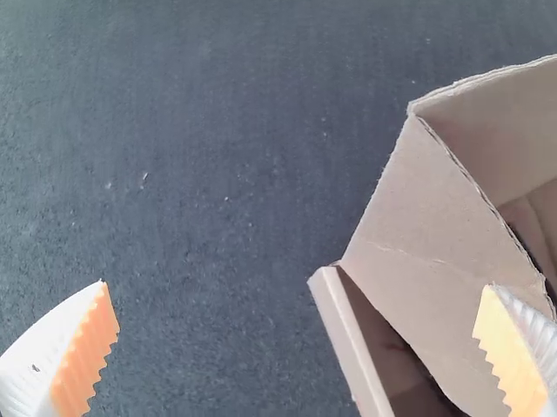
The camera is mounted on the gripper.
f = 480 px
[request] Could you check if the point at x=338, y=226 is closer to the camera than 17 cm? Write 1 for yes and 0 for no.
[reply] 0
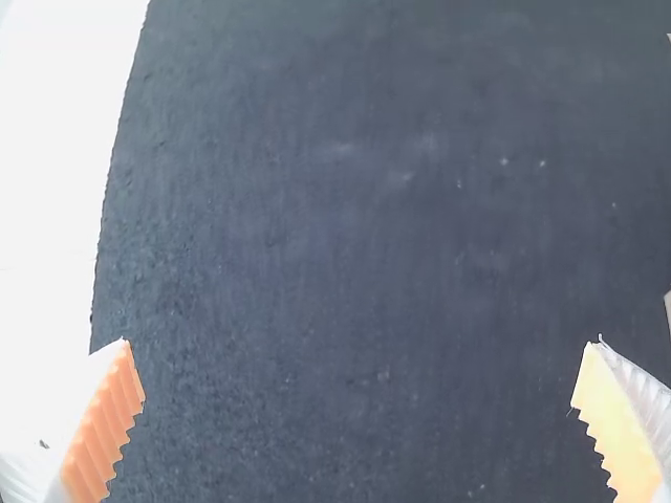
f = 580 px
[request] Could you check if the point at x=282, y=463 is closer to the camera than 70 cm? Write 1 for yes and 0 for no.
[reply] 1
